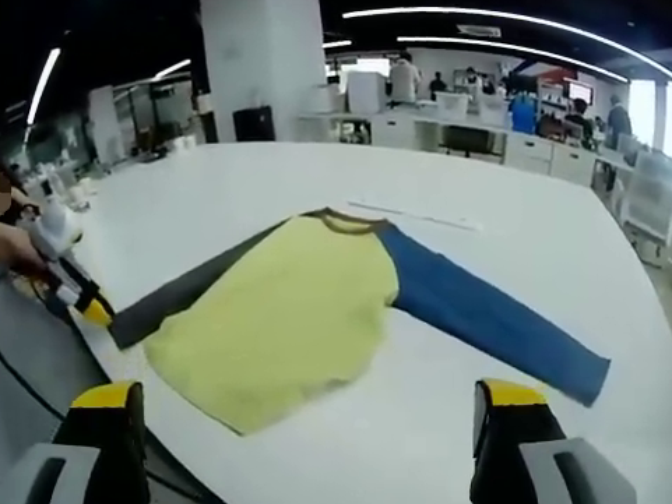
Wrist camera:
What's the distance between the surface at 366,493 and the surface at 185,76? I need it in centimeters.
Around 667.9 cm.

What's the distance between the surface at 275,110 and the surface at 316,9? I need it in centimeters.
Around 159.7 cm.

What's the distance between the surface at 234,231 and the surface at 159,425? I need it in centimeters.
Around 42.2 cm.

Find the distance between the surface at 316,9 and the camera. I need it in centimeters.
Its depth is about 272.6 cm.

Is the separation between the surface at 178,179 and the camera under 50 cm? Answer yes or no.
No.

